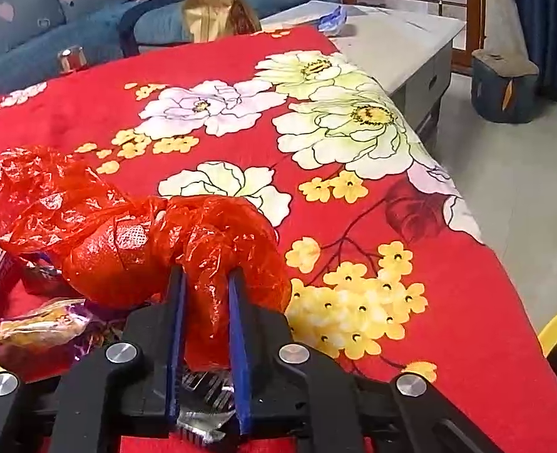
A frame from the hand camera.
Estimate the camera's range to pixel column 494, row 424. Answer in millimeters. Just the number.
141
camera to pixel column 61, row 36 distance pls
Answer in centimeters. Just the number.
168.5
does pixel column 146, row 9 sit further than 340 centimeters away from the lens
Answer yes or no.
No
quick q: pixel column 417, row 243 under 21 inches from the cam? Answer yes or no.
Yes
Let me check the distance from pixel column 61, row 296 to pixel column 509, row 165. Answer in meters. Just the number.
1.427
